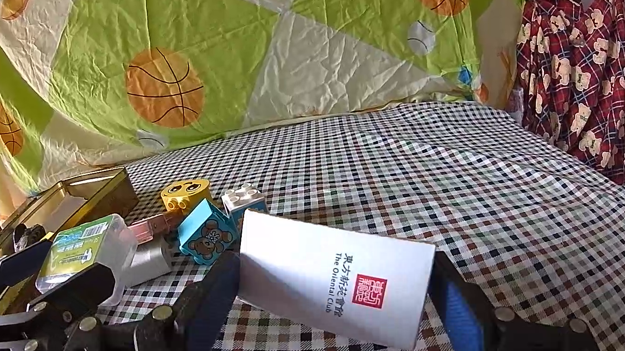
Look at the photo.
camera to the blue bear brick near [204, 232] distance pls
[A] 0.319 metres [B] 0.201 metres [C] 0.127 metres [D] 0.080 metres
B
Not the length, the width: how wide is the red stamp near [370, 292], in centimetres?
1.1 centimetres.
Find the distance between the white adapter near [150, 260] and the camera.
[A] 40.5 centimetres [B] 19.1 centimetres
B
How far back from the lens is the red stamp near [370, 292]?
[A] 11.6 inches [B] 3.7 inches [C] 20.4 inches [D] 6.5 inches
B
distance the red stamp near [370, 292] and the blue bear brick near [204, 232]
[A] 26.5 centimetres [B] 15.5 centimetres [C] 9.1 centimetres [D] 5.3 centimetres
B
